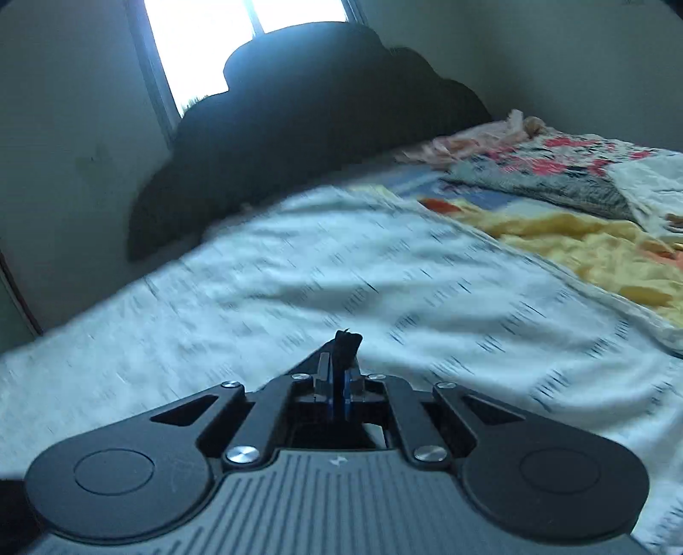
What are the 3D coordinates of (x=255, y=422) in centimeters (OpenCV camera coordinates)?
(-1.9, 3.1, 6.6)

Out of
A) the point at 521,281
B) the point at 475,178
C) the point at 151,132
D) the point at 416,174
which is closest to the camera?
the point at 521,281

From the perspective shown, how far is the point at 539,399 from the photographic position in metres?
0.162

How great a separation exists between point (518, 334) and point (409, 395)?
17.7 cm

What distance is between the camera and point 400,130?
4.864 feet

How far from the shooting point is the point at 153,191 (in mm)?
1232

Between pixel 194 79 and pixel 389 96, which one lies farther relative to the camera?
pixel 389 96

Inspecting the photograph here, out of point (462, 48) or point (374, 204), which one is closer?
point (374, 204)

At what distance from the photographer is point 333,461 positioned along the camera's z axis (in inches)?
2.14

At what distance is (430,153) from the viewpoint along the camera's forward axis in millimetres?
998

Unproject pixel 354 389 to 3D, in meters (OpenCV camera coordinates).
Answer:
(0.005, 0.033, 0.095)

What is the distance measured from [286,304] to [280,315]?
0.071ft

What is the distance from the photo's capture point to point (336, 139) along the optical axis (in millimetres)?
1397

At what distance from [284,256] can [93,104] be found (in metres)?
1.430

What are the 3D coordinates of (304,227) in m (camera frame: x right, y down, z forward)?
(-0.066, -0.110, 0.613)

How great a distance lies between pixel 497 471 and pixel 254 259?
55.8 cm

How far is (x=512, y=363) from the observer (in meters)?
0.196

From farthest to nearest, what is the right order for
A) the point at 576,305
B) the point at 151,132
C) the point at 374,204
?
the point at 151,132, the point at 374,204, the point at 576,305

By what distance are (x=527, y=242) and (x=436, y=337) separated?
0.220 meters

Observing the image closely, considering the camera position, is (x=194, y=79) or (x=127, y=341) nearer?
(x=127, y=341)

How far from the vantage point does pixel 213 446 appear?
61mm

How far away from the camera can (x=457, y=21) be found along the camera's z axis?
55.23 inches

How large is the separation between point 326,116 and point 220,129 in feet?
1.598
